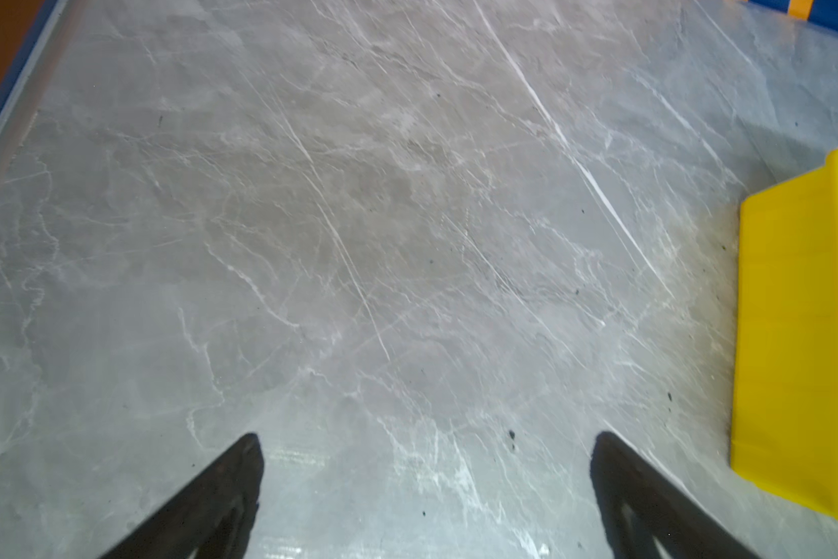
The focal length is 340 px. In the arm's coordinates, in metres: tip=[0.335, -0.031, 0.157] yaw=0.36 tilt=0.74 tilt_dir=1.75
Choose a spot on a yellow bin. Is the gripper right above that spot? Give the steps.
Yellow bin: at (831, 345)
Going straight down, the gripper lands at: (395, 396)
Error right in the picture ≈ 0.268 m
Error up in the picture ≈ 0.027 m
Picture right, in the arm's axes = (cos(yaw), sin(yaw)) = (cos(0.36), sin(0.36)) = (0.936, 0.352)
Picture up, in the arm's axes = (-sin(yaw), cos(yaw)) = (-0.352, 0.936)
Move = error right * picture right + error up * picture up = 0.268 * (0.936, 0.352) + 0.027 * (-0.352, 0.936) = (0.241, 0.120) m
Goal = tip + move = (0.335, -0.031) + (0.241, 0.120) = (0.576, 0.089) m
Distance to move = sqrt(0.241^2 + 0.120^2) = 0.269 m
Lined up (within 0.02 m)? 0.269 >= 0.02, so no
